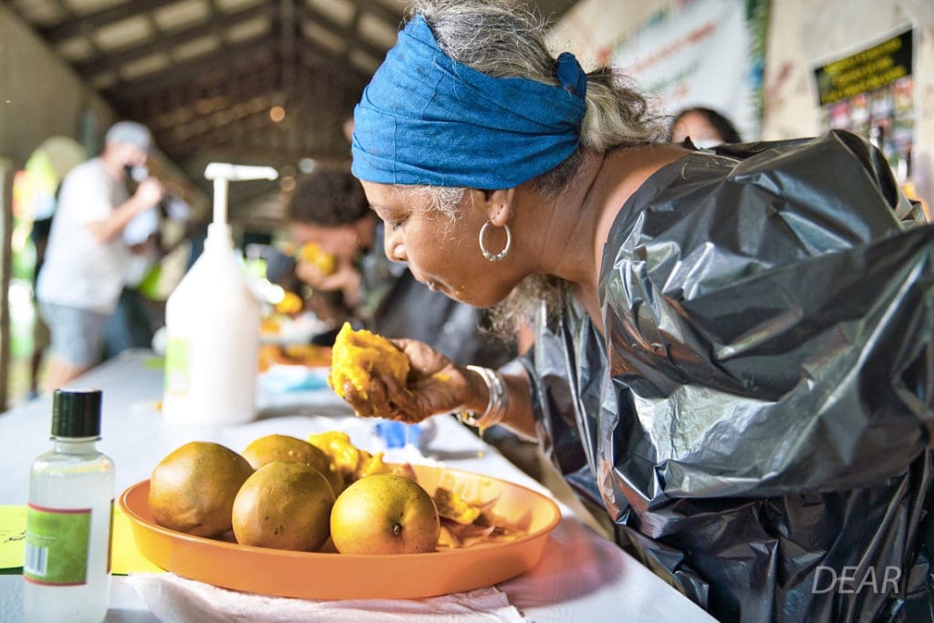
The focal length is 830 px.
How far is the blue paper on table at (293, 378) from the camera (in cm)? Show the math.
Opposite edges: (259, 378), (326, 378)
Physical size ≈ 17.7 cm
Size in pixels = 326 - 259 = 67 px
Depth = focal length · physical size / size in pixels = 830 · 17.7 / 67 = 219.3 cm
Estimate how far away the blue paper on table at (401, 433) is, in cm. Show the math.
Opposite edges: (375, 433), (435, 434)
Physical size ≈ 10.8 cm
Size in pixels = √((435 - 375)² + (434 - 433)²) = 60 px
Depth = focal length · physical size / size in pixels = 830 · 10.8 / 60 = 149.4 cm
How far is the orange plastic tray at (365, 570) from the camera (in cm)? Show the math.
Opposite edges: (135, 543), (560, 518)
Physical size ≈ 38.5 cm
Size in pixels = √((560 - 135)² + (543 - 518)²) = 426 px
Depth = focal length · physical size / size in pixels = 830 · 38.5 / 426 = 75.0 cm
